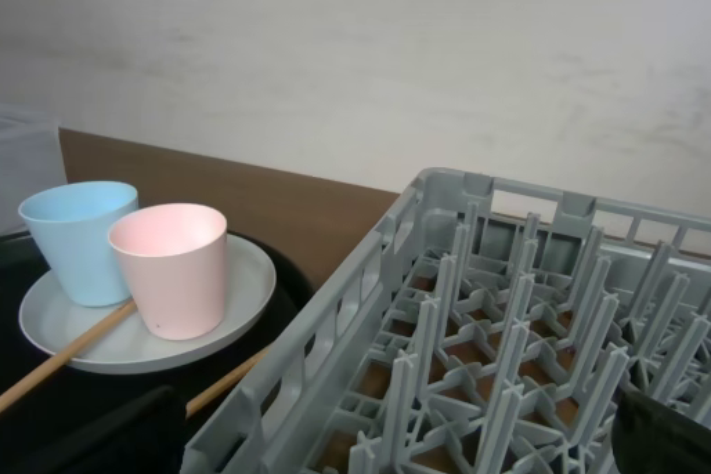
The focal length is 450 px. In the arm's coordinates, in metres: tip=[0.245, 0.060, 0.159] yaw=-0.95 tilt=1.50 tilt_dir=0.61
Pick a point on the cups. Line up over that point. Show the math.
Cups: at (166, 263)
Going straight down, the gripper lands: below the image
Offset right in the image ~ -0.141 m
Offset up in the image ~ 0.179 m
Image right, in the arm's axes = (cos(yaw), sin(yaw)) = (cos(-0.95), sin(-0.95)) = (0.582, -0.813)
Image up, in the arm's axes = (-sin(yaw), cos(yaw)) = (0.813, 0.582)
Move = offset right * image right + offset up * image up = -0.141 * (0.582, -0.813) + 0.179 * (0.813, 0.582) = (0.063, 0.219) m
Goal = tip + move = (0.245, 0.060) + (0.063, 0.219) = (0.308, 0.279) m
Distance to move = sqrt(0.063**2 + 0.219**2) = 0.228 m
Lined up already (within 0.02 m)? 0.228 >= 0.02, so no
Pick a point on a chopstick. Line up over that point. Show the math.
Chopstick: at (42, 373)
Going straight down, the gripper lands: below the image
Offset right in the image ~ -0.211 m
Offset up in the image ~ 0.138 m
Image right, in the arm's axes = (cos(yaw), sin(yaw)) = (cos(-0.95), sin(-0.95)) = (0.582, -0.813)
Image up, in the arm's axes = (-sin(yaw), cos(yaw)) = (0.813, 0.582)
Move = offset right * image right + offset up * image up = -0.211 * (0.582, -0.813) + 0.138 * (0.813, 0.582) = (-0.011, 0.252) m
Goal = tip + move = (0.245, 0.060) + (-0.011, 0.252) = (0.234, 0.312) m
Distance to move = sqrt((-0.011)**2 + 0.252**2) = 0.252 m
Lined up already (within 0.02 m)? 0.252 >= 0.02, so no
